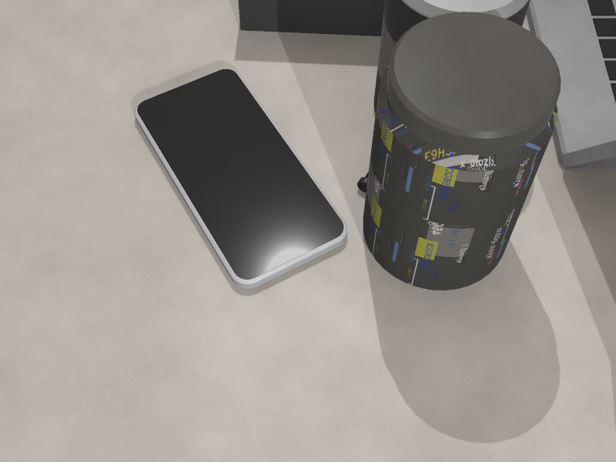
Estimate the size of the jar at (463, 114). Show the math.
Actual size ≈ 14.3 cm
Endpoints: (399, 278), (501, 17)
Size in the image = √((501 − 399)² + (278 − 17)²) = 280 px
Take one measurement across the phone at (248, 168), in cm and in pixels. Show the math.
Actual size ≈ 7.1 cm
Endpoints: (187, 205), (289, 144)
Size in the image = √((289 − 187)² + (205 − 144)²) = 119 px
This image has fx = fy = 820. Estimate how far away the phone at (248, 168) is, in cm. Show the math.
Depth = focal length × actual size ÷ size in the image = 820 × 7.1 ÷ 119 = 48.9 cm
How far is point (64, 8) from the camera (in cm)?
55.6
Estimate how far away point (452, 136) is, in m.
0.34
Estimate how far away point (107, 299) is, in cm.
43.7
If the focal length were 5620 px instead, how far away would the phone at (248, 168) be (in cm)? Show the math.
Depth = focal length × actual size ÷ size in the image = 5620 × 7.1 ÷ 119 = 335.3 cm
